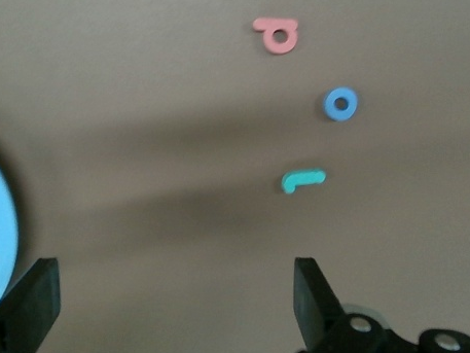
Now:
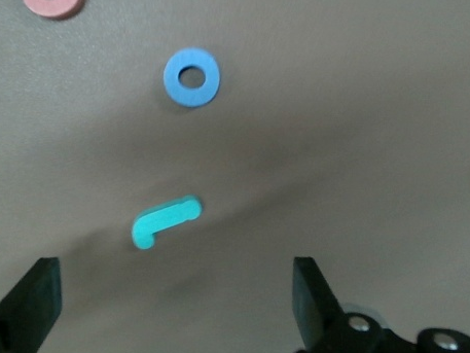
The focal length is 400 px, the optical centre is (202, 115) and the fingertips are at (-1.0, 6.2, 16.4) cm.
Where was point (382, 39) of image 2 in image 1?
[450, 106]
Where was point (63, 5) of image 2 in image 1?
[283, 48]
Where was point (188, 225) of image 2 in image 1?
[315, 187]
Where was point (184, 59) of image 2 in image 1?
[340, 92]
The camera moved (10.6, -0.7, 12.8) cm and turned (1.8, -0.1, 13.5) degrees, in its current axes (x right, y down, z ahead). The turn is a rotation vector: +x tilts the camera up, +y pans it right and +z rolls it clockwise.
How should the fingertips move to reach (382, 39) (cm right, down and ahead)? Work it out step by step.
In image 1: (450, 106)
Lens distortion: small
Corrected for the turn = (450, 106) rotated by (-1.8, 0.1, -13.5) degrees = (443, 61)
Disparity in x = 443 - 382 = 61 px
Pixels from centre = 443 - 202 = 241 px
Depth = (focal length * move right - pixels from centre * move ahead) / disparity = (400 * 10.6 - 241 * 12.8) / 61 = (4240 - 3084.8) / 61 = 1155.2 / 61 = 18.9 cm
Right of the camera = (x - centre x) * depth / focal length = (382 - 202) * 18.9 / 400 = 8.5 cm
Down from the camera = (y - centre y) * depth / focal length = (39 - 115) * 18.9 / 400 = -3.6 cm
From the fingertips = (right, down, depth) - fingertips = (8.5, -3.6, 18.9) - (-1.0, 6.2, 16.4) = (9.5, -9.8, 2.5) cm
Between the fingers? no
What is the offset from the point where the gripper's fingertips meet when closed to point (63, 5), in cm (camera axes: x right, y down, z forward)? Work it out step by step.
In image 1: (283, 48)
Lens distortion: small
Corrected for the turn = (283, 48) rotated by (-1.8, 0.1, -13.5) degrees = (267, 44)
Disparity in x = 267 - 63 = 204 px
Pixels from centre = 267 - 202 = 65 px
Depth = (focal length * move right - pixels from centre * move ahead) / disparity = (400 * 10.6 - 65 * 12.8) / 204 = (4240 - 832) / 204 = 3408 / 204 = 16.7 cm
Right of the camera = (x - centre x) * depth / focal length = (63 - 202) * 16.7 / 400 = -5.8 cm
Down from the camera = (y - centre y) * depth / focal length = (5 - 115) * 16.7 / 400 = -4.6 cm
From the fingertips = (right, down, depth) - fingertips = (-5.8, -4.6, 16.7) - (-1.0, 6.2, 16.4) = (-4.8, -10.8, 0.3) cm
Between the fingers? no
